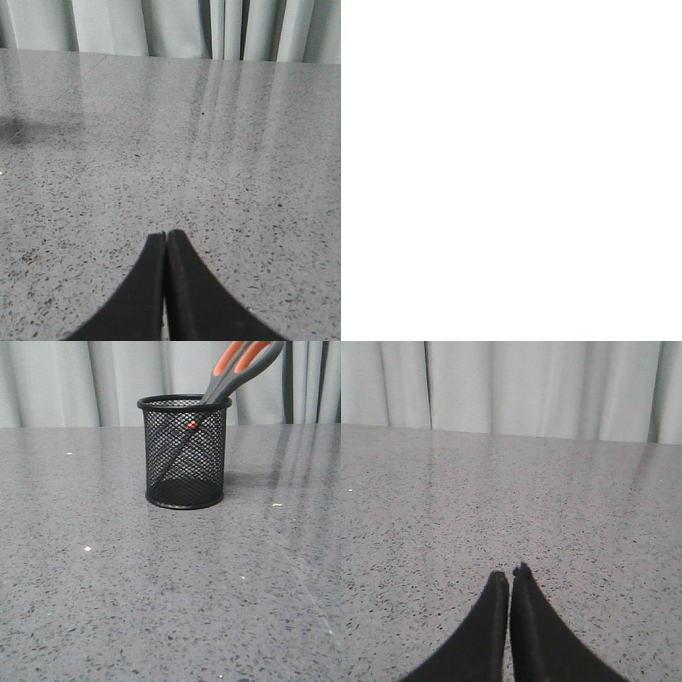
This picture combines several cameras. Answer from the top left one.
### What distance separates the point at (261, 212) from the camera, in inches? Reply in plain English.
In this image, the depth of the point at (261, 212) is roughly 10 inches.

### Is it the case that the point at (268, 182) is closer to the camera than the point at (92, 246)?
nope

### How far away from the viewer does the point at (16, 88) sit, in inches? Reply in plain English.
The point at (16, 88) appears at a camera distance of 18 inches.

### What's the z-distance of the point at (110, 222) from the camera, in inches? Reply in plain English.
Looking through the camera, the point at (110, 222) is about 9 inches away.

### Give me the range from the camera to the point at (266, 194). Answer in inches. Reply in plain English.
Relative to the camera, the point at (266, 194) sits at a depth of 10 inches.

